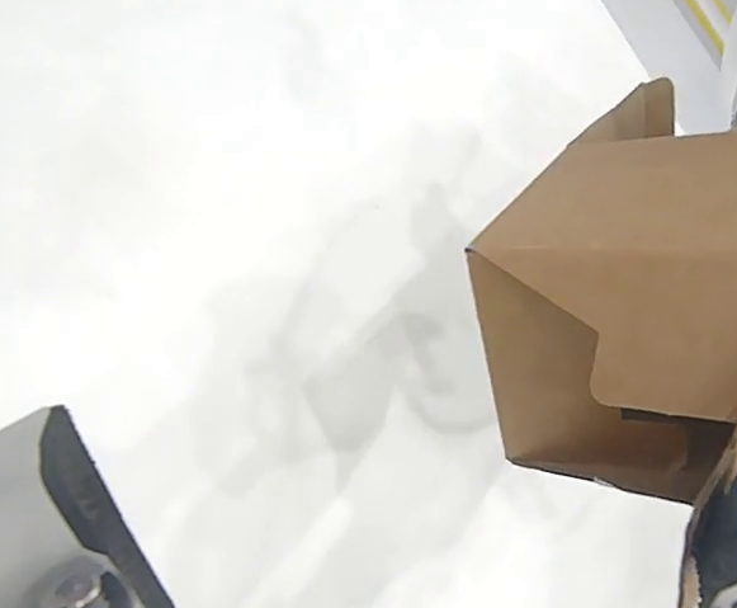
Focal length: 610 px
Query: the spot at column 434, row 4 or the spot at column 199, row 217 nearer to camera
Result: The spot at column 199, row 217
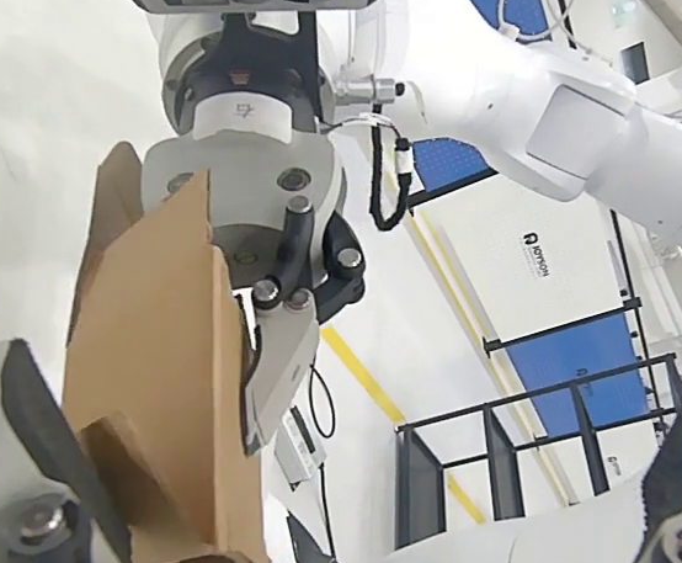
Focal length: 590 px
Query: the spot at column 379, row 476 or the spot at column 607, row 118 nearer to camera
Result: The spot at column 607, row 118
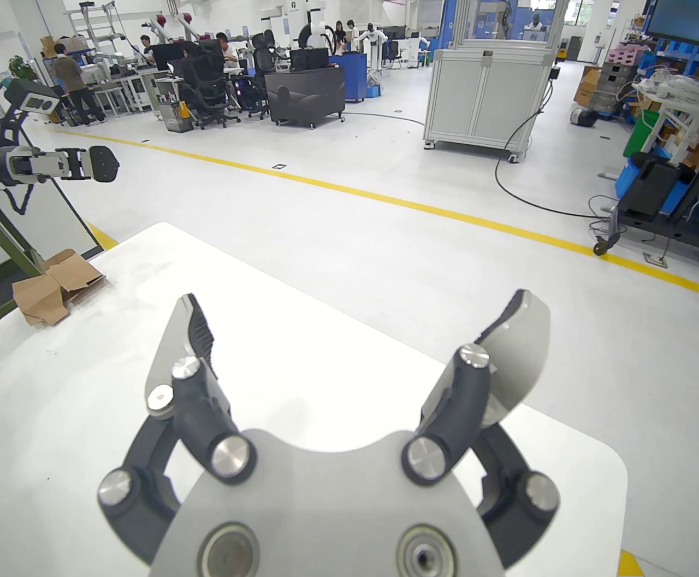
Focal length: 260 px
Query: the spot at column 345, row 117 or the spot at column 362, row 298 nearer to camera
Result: The spot at column 362, row 298
